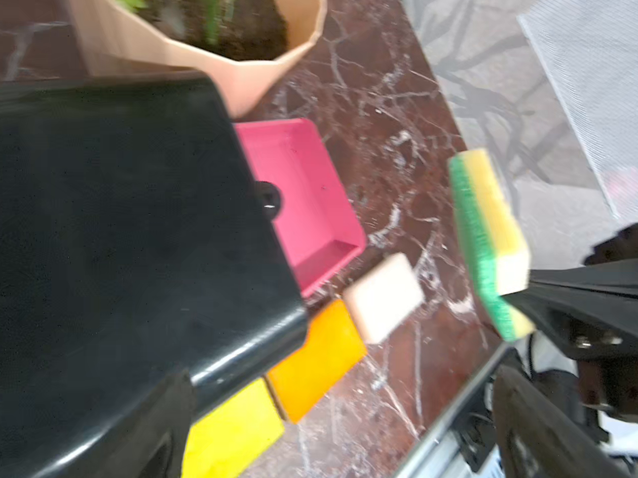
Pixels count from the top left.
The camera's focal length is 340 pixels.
[request] Which side of the sponge would you tap to send it away from the middle of the picture, left or right?
[reply] left
[request] The sponge sits toward which compass direction, east or west, if this photo was taken with the camera level and looking north?
[reply] east
